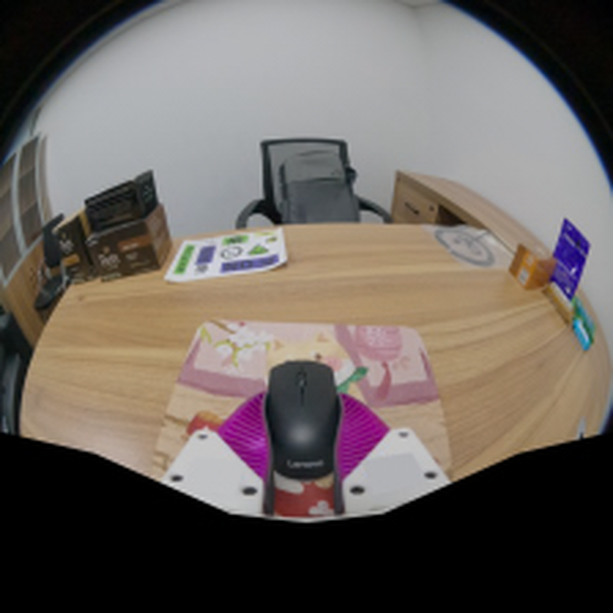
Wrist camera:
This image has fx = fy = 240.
**What's the depth of the spot at pixel (x=485, y=425) in this frame? Use centimetres. Leave out the unit.**
16.6

**What is the distance between the camera and the spot at pixel (x=493, y=299)? Use centimetres. Leave out the unit.**
31.0

**Depth of the spot at pixel (x=214, y=132) minus depth of the spot at pixel (x=176, y=365)? Use centimetres. Leave out the unit.**
85.6

**What's the camera depth reading for the spot at pixel (x=389, y=269)? Use centimetres. Leave out the unit.**
35.6

**From this vantage point, how far off is the spot at pixel (x=335, y=316)? Use centimetres. Leave out the unit.**
28.1

**At what distance from the camera does the spot at pixel (x=477, y=195) appear? Use centimetres. Leave out the unit.**
95.8

**In the actual world, the spot at pixel (x=389, y=269) is how far from the spot at pixel (x=477, y=195)? Use centimetres. Leave out the unit.**
115.3

